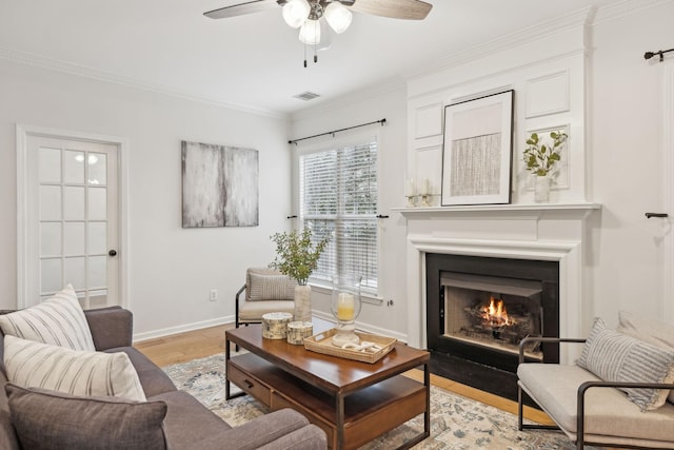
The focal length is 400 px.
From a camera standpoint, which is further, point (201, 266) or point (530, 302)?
point (201, 266)

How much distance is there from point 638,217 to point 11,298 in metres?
4.97

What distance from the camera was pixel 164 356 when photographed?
369 cm

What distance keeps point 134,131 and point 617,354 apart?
439 cm

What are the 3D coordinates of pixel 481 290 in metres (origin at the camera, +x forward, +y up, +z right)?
(3.50, -0.57, 1.27)

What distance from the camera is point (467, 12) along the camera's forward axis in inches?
109

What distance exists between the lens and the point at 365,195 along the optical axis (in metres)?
4.49

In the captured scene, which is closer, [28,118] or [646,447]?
[646,447]

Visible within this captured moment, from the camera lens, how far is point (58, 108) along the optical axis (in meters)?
3.69

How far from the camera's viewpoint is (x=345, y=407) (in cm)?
208

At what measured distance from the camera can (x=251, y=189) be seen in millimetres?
5051

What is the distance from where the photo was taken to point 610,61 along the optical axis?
2770 mm

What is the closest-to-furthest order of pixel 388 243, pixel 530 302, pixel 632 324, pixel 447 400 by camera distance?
pixel 632 324
pixel 447 400
pixel 530 302
pixel 388 243

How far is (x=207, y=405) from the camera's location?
271cm

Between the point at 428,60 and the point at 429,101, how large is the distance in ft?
1.17

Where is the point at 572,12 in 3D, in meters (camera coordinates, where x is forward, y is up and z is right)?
(2.78, 1.48, 1.64)

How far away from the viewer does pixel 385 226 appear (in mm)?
4258

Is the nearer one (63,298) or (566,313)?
(63,298)

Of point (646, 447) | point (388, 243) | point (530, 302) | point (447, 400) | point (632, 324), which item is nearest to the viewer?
point (646, 447)

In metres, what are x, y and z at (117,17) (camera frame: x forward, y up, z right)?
(2.82, 1.46, -1.55)

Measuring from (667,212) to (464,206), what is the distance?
1.33 m

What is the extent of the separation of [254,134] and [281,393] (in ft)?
11.9

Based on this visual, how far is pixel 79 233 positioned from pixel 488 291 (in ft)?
12.7
